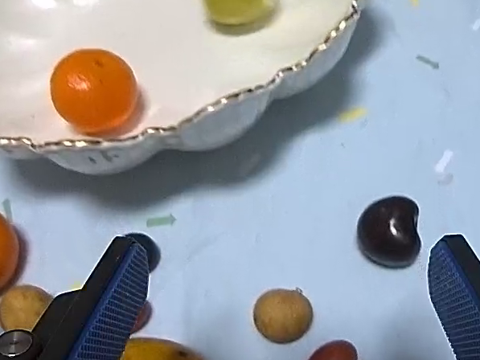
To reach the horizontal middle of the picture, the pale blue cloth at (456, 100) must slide left.
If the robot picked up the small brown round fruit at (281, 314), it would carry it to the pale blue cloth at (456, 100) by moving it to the right in the frame.
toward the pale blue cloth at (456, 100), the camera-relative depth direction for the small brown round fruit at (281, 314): farther
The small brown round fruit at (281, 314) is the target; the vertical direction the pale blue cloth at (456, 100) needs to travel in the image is down.
